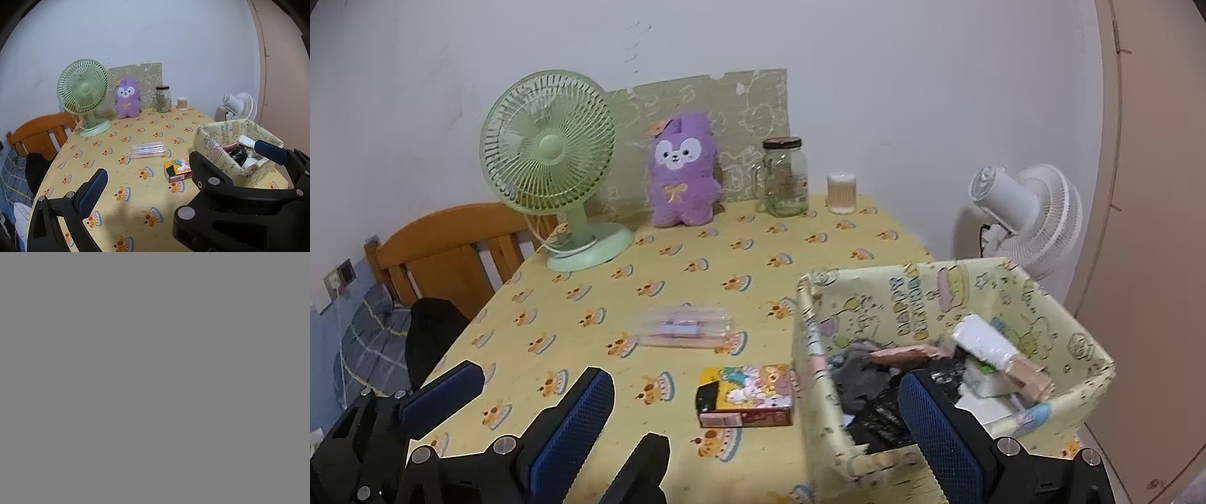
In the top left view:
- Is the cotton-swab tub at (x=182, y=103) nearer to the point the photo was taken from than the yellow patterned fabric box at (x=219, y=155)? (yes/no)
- No
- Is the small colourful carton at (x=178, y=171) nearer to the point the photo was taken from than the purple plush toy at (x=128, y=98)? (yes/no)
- Yes
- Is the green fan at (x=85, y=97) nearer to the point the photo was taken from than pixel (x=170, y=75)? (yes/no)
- Yes
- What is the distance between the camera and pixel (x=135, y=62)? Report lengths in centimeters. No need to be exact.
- 59 cm
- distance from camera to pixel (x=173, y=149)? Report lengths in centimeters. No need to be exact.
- 36 cm
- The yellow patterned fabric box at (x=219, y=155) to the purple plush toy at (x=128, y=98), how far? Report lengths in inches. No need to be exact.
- 21 in
